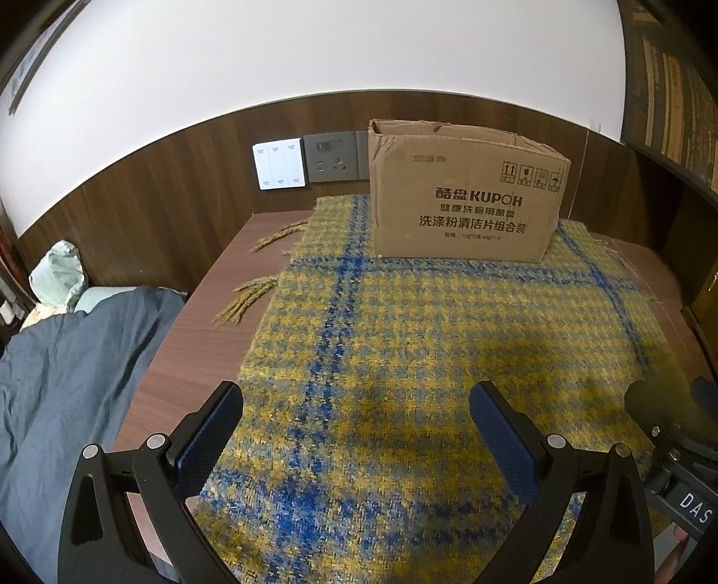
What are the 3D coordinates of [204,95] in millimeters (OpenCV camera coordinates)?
(-291, -403, 357)

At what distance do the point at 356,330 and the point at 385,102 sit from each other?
0.344 m

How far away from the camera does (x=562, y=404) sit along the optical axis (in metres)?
0.177

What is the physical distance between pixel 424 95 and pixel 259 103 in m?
0.287

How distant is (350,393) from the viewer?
21.1cm

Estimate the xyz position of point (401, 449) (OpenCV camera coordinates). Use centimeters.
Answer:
(3.2, 10.2, 17.4)

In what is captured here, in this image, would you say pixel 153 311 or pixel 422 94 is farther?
pixel 153 311

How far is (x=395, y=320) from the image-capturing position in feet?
0.861

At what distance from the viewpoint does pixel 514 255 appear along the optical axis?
31.1 centimetres

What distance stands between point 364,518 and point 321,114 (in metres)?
0.494

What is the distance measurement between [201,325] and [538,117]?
58.5 cm

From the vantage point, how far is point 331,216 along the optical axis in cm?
43.0

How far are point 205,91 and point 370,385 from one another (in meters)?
0.577

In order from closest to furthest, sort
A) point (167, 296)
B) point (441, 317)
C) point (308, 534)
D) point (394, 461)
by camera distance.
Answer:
point (308, 534), point (394, 461), point (441, 317), point (167, 296)

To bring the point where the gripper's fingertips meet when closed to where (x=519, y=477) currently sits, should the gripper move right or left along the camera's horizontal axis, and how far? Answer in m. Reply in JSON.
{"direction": "right", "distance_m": 0.048}

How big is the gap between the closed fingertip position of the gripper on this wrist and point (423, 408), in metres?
0.095

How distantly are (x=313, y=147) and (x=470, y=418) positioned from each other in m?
0.431

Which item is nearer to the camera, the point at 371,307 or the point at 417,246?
the point at 371,307

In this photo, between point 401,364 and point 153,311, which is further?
point 153,311

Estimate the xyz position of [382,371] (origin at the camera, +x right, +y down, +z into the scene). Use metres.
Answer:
(0.022, 0.055, 0.224)

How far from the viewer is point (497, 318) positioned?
25.3 centimetres

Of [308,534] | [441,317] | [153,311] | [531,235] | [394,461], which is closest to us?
[308,534]

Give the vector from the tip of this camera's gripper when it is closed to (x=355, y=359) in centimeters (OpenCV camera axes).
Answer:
(0.0, 1.2, 10.4)

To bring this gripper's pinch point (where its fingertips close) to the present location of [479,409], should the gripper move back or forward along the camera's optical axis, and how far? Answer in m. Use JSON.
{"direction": "back", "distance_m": 0.036}

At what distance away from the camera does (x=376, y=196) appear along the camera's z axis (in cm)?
28.1

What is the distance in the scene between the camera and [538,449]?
5.8cm

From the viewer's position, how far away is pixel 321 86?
0.354 meters
